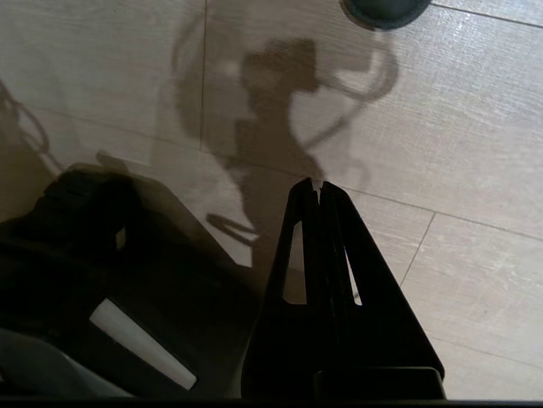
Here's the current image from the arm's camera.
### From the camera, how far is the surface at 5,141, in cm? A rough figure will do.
52

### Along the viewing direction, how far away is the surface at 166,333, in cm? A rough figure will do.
34

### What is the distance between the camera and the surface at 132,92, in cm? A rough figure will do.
43

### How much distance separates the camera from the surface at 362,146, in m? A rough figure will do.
0.39

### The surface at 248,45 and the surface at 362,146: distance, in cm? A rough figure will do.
16

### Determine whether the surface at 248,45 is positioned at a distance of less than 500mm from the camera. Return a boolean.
true

